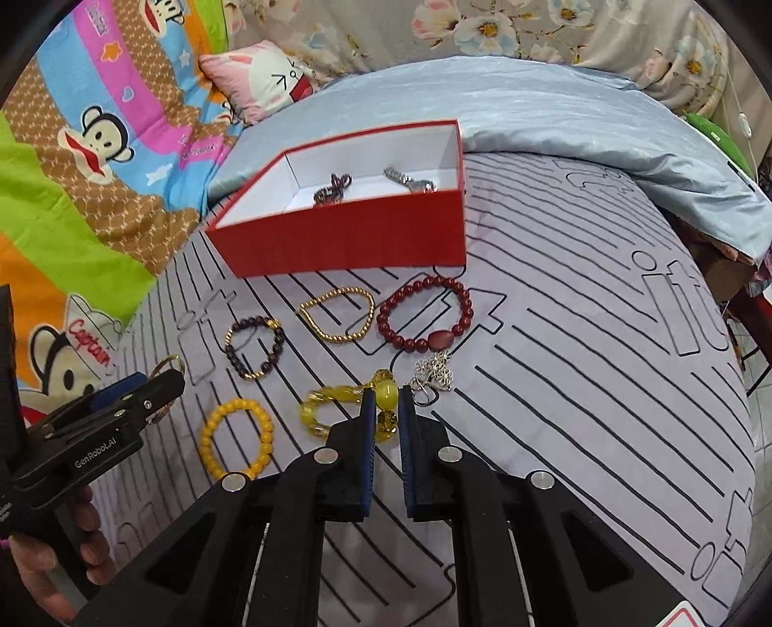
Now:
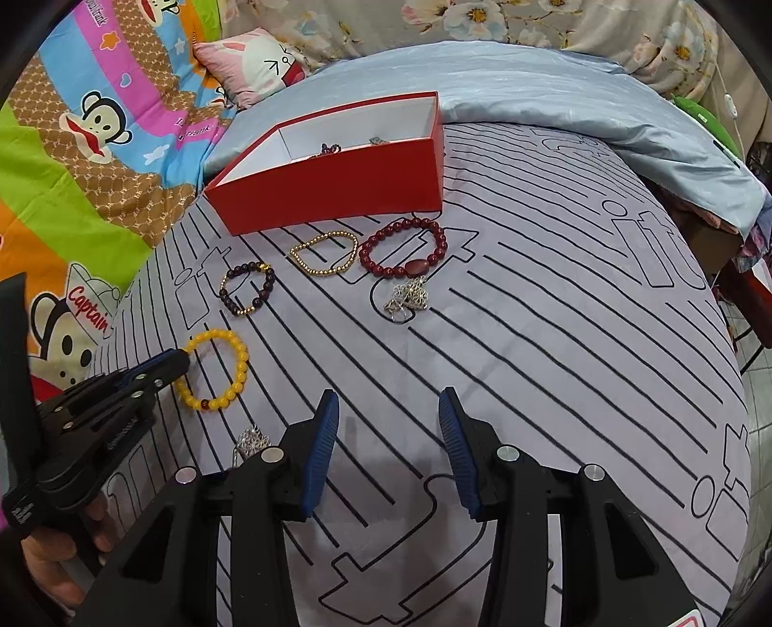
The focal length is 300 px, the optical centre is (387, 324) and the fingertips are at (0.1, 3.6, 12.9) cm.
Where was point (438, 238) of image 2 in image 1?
[463, 302]
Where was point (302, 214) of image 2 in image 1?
[312, 262]
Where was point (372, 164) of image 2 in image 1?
[393, 215]
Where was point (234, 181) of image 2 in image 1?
[237, 223]
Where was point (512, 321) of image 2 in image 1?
[540, 406]
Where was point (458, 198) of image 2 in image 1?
[483, 250]
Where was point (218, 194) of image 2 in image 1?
[220, 236]
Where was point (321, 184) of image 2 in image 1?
[334, 234]
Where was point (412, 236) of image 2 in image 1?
[434, 297]
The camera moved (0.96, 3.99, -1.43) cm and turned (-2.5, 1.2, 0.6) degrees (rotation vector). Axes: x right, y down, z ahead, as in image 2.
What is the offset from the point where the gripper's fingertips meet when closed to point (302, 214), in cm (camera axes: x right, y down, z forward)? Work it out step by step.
In image 1: (312, 262)
Lens distortion: too large to triangulate
Depth ≈ 25.7 cm
Right of the camera ≈ -7.9 cm
Down from the camera ≈ -10.2 cm
Offset = (right, down, depth) - fingertips = (-7.9, -10.2, 25.7) - (0.1, 3.6, 12.9) = (-8.0, -13.8, 12.8) cm
Would closing now pinch that exact spot? no
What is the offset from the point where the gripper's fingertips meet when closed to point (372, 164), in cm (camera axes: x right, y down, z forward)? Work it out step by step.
In image 1: (393, 215)
Lens distortion: too large to triangulate
Depth ≈ 20.5 cm
Right of the camera ≈ -1.2 cm
Down from the camera ≈ -12.2 cm
Offset = (right, down, depth) - fingertips = (-1.2, -12.2, 20.5) - (0.1, 3.6, 12.9) = (-1.3, -15.8, 7.6) cm
Would closing now pinch that exact spot? no
